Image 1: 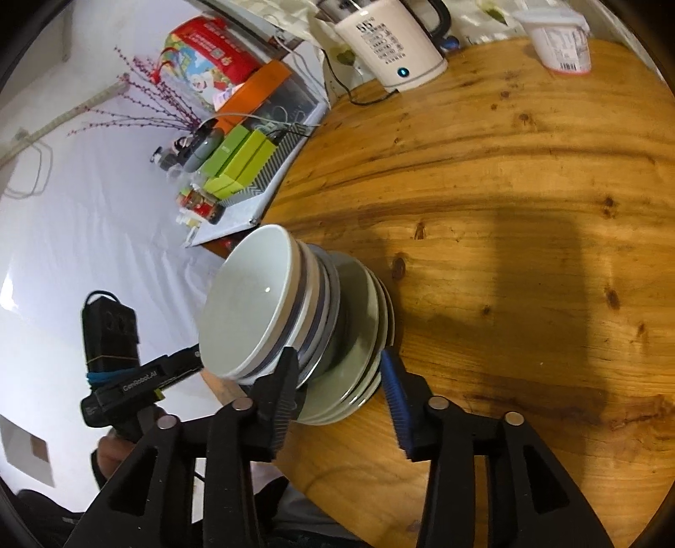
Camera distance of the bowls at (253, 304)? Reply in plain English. It's about 17.7 cm away.
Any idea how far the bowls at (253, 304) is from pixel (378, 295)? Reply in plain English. Roughly 8.8 cm.
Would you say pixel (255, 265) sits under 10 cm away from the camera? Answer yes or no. no
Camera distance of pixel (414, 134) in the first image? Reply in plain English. Estimated at 28.3 cm.
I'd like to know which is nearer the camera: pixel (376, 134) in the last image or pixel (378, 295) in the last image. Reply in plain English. That's pixel (378, 295) in the last image.
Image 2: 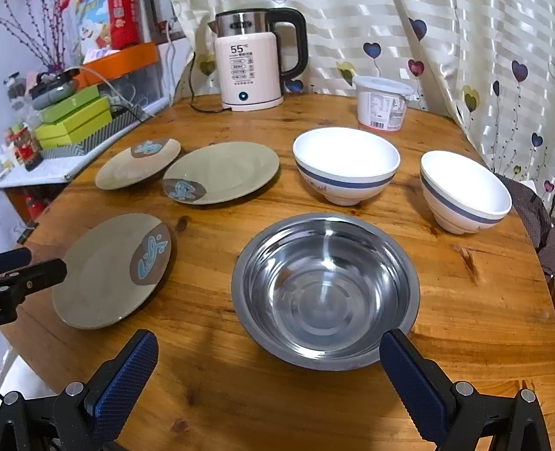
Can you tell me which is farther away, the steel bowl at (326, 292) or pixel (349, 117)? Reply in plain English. Pixel (349, 117) is further.
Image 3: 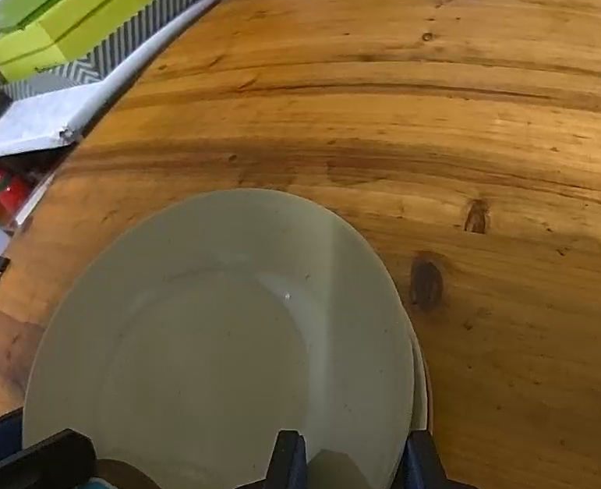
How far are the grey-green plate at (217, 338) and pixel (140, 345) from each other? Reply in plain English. They're about 3.5 cm apart.
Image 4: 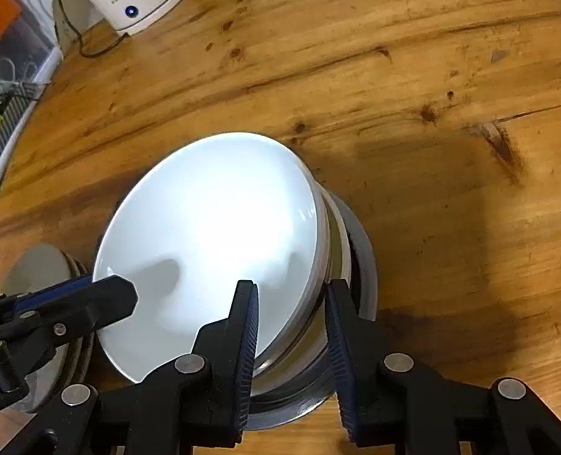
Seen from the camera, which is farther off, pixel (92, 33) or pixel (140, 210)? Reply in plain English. It would be pixel (92, 33).
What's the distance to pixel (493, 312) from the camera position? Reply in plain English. Roughly 15.8 cm from the viewpoint.
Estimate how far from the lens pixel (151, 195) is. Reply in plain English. Depth: 17.9 cm.
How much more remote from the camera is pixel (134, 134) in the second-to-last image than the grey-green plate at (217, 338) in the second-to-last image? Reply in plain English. About 19.0 cm.
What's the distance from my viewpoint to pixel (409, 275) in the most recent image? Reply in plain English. Maybe 18.5 cm.
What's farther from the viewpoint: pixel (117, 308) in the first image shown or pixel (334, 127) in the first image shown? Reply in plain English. Pixel (334, 127) in the first image shown is further.
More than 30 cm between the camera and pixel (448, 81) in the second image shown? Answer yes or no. yes
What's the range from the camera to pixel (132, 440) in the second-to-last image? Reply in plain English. Somewhere near 15.2 cm.
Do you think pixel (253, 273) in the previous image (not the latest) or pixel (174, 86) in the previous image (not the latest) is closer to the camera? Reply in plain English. Pixel (253, 273) in the previous image (not the latest) is in front.
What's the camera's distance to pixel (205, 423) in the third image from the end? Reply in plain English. 13.5 cm from the camera.
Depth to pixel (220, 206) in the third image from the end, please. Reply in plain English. Roughly 29.9 cm.
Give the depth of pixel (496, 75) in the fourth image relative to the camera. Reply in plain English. Depth: 20.7 cm.
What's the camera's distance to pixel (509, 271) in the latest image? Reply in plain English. I'd say 16.2 cm.
